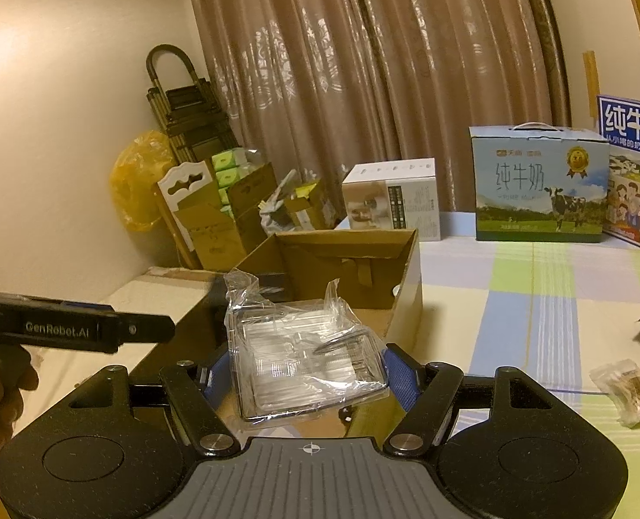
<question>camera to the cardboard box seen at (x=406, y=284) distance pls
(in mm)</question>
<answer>The cardboard box seen at (x=406, y=284) is at a depth of 311mm.</answer>
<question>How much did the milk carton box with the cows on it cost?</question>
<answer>The photo doesn't show a price, so I can't tell what it cost.</answer>
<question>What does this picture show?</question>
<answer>A black gripper holds a clear plastic-wrapped package in front of an open cardboard box, with other boxes on a table with a checked cloth and a brown curtain behind.</answer>
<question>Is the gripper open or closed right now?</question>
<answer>The gripper is partly closed, with its jaws around a clear plastic-wrapped package.</answer>
